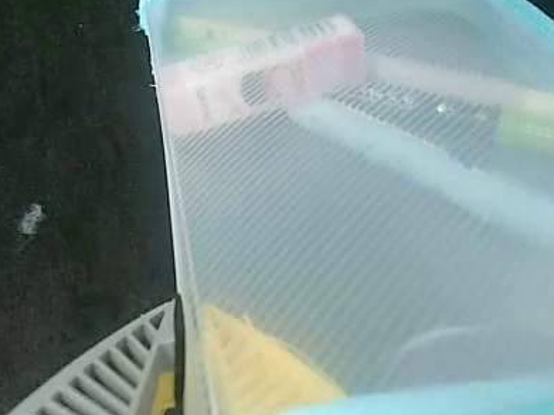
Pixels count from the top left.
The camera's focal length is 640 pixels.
How wide is the pink eraser near (288, 68) from the gripper's point of view? Measure in cm. Tell me briefly. -> Somewhere near 2.3 cm.
What is the real-world size of the pink eraser near (288, 68) at its longest? Measure in cm. Tell me briefly. -> 7.2 cm or so.
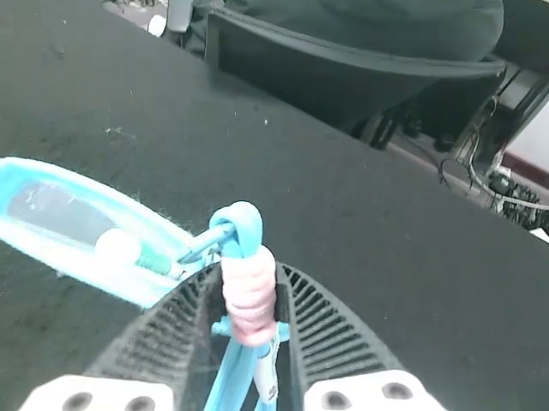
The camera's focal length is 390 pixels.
How wide is the pink coil near (249, 277) from the gripper's point of view? Measure in cm. Tell me briefly. -> Somewhere near 1.6 cm.
